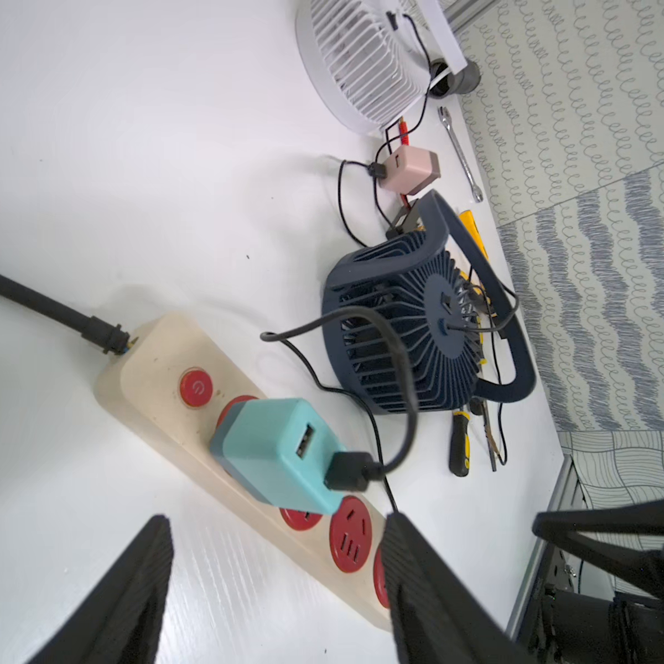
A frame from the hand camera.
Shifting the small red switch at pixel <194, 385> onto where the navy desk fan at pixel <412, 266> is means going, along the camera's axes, 11.5 cm to the right, 5.7 cm up and 5.1 cm forward.
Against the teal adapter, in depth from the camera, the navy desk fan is farther.
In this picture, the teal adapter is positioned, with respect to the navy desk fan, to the left.
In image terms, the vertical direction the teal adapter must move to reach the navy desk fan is up.
